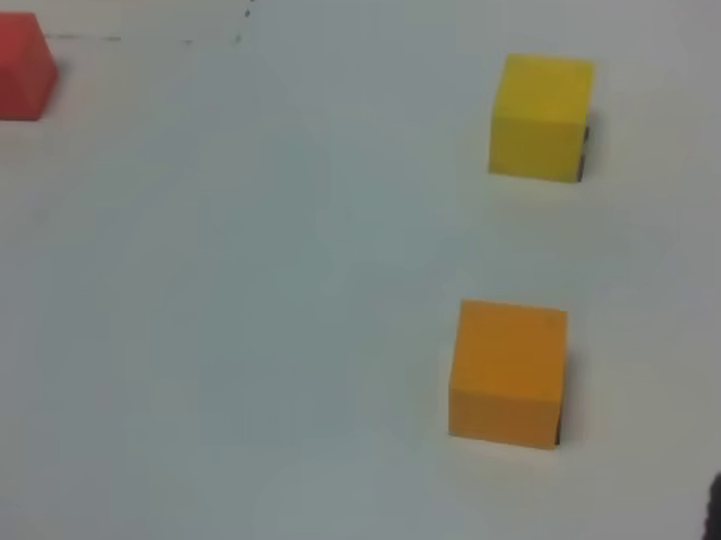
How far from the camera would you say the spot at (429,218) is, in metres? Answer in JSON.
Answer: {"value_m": 0.443}
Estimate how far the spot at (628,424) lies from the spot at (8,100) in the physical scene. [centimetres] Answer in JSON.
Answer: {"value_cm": 32.2}
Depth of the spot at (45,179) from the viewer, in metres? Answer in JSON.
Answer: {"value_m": 0.467}
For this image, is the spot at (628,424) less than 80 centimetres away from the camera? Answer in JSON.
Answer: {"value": true}
